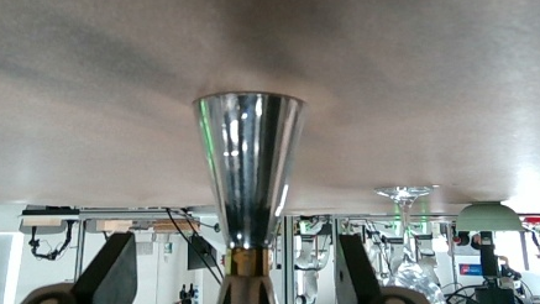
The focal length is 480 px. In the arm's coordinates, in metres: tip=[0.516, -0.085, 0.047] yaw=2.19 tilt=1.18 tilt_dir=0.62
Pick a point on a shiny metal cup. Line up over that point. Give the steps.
Shiny metal cup: at (251, 130)
Spot straight below the gripper: (234, 115)
Gap right in the picture ≈ 0.007 m
Gap up in the picture ≈ 0.023 m, ignoring height (the point only appears below the landing spot because of the viewpoint)
Picture right, in the arm's axes = (cos(yaw), sin(yaw)) = (cos(2.19), sin(2.19)) = (-0.580, 0.814)
Picture up, in the arm's axes = (-sin(yaw), cos(yaw)) = (-0.814, -0.580)
Move = gap right * picture right + gap up * picture up = 0.007 * (-0.580, 0.814) + 0.023 * (-0.814, -0.580) = (-0.023, -0.008) m
Goal = tip + move = (0.516, -0.085) + (-0.023, -0.008) = (0.493, -0.093) m
Distance to move = sqrt((-0.023)^2 + (-0.008)^2) = 0.024 m
Lined up before the move (within 0.02 m)? 0.024 >= 0.02, so no
